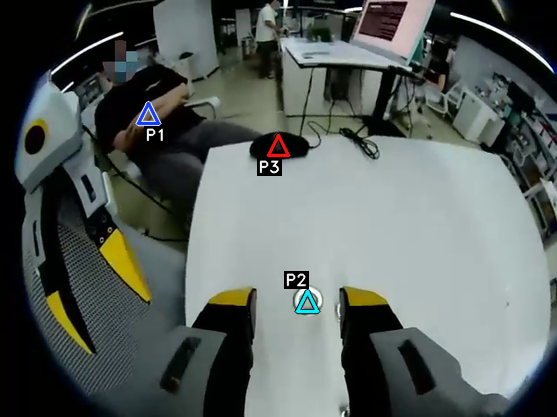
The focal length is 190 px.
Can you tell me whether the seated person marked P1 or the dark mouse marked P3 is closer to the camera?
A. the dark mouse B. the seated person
A
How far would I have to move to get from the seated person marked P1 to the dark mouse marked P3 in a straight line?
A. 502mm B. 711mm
B
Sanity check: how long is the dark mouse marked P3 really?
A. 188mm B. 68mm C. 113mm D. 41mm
C
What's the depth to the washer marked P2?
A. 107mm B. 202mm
B
